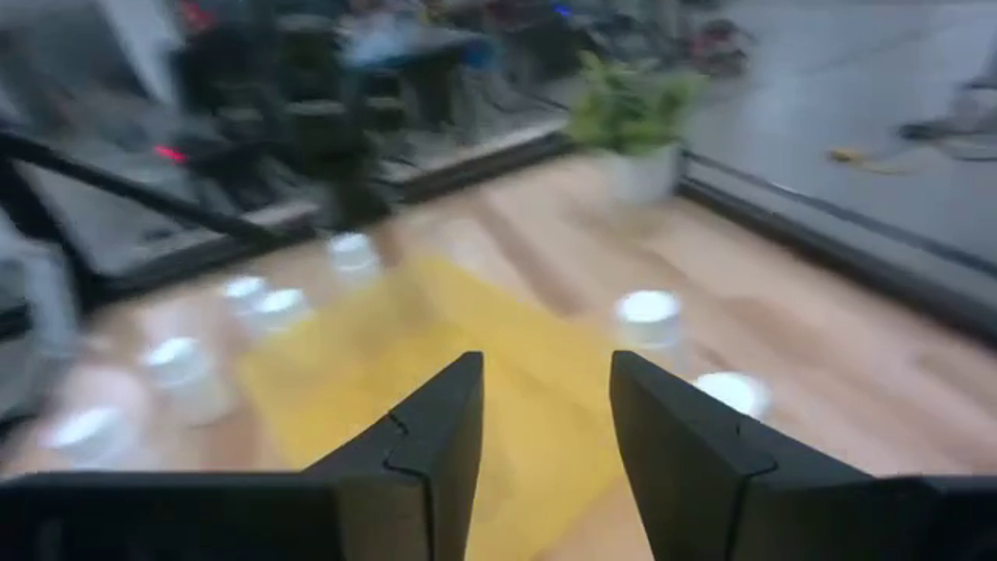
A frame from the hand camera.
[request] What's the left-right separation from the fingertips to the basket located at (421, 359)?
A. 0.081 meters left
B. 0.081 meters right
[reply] A. 0.081 meters left
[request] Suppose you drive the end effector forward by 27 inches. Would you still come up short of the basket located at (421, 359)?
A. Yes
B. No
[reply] B. No
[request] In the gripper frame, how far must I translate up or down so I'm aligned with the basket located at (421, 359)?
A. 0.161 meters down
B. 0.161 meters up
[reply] A. 0.161 meters down
